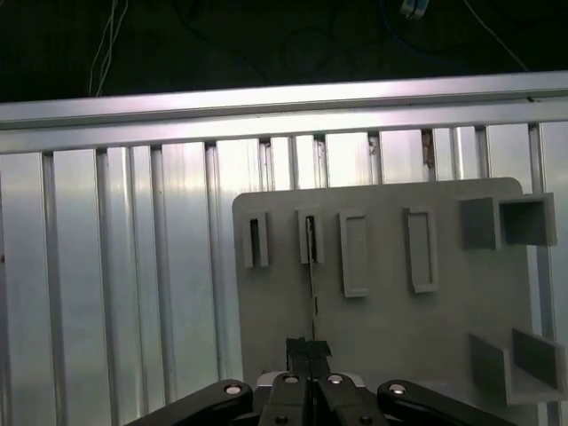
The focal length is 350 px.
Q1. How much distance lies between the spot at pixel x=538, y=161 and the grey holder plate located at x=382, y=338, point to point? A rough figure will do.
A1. 176mm

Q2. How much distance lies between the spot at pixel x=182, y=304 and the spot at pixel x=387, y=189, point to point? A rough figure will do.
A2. 168mm

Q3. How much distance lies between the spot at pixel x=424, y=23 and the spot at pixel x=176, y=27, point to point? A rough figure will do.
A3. 762mm

